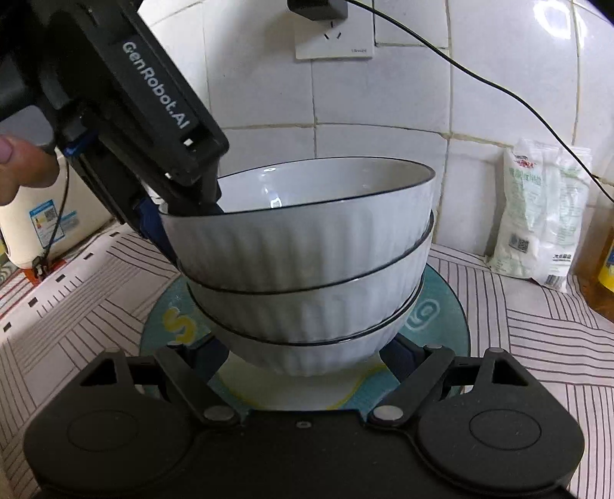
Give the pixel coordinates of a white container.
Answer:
[30,227]

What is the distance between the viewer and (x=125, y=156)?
7.7cm

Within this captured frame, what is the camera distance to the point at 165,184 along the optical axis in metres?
0.087

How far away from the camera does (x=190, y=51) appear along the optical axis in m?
0.295

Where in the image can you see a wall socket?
(334, 34)

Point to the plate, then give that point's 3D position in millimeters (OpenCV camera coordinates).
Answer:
(441, 307), at (86, 26, 164)

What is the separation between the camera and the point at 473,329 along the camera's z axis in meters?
0.197

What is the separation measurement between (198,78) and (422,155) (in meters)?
0.314

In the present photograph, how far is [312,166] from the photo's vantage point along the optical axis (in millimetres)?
149

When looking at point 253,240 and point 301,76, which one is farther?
point 301,76

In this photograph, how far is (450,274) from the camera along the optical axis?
0.847ft

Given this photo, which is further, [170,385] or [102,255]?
[102,255]

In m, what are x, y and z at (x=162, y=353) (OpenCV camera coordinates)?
(-0.046, 0.028, 0.082)

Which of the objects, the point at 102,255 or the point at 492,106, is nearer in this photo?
the point at 492,106

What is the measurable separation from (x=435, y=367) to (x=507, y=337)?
0.171 metres

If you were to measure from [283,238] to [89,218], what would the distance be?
0.481m

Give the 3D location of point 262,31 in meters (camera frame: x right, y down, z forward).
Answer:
(-0.048, -0.278, 0.252)

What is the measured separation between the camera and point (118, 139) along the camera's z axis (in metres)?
0.072

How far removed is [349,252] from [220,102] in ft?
1.193

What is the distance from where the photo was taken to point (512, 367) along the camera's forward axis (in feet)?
0.224
